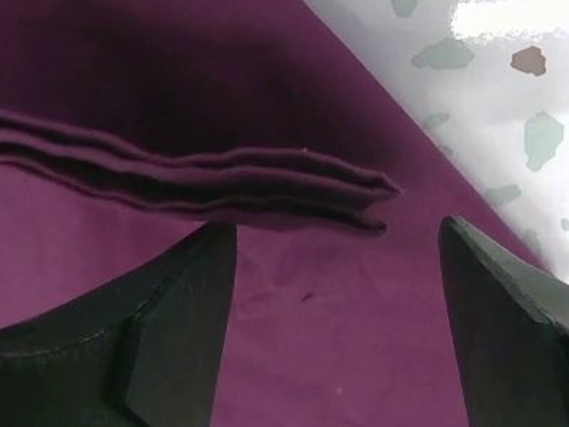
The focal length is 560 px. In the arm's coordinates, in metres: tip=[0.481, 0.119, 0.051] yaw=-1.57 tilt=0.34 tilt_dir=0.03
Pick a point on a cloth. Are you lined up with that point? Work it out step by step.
Cloth: pixel (73, 16)
Spot straight below the gripper: (338, 181)
Offset right in the image ≈ -0.069 m
Offset up in the image ≈ 0.050 m
Image right, in the arm's axes = (cos(yaw), sin(yaw)) = (cos(-1.57), sin(-1.57)) = (0.001, -1.000)
Image up, in the arm's axes = (-sin(yaw), cos(yaw)) = (1.000, 0.001)
Move = offset right × image right + offset up × image up = -0.069 × (0.001, -1.000) + 0.050 × (1.000, 0.001) = (0.050, 0.069) m
Goal = tip + move = (0.481, 0.119) + (0.050, 0.069) = (0.531, 0.188) m
Distance to move = √(0.050² + 0.069²) = 0.085 m
Lined up (within 0.02 m)? 0.085 ≥ 0.02, so no
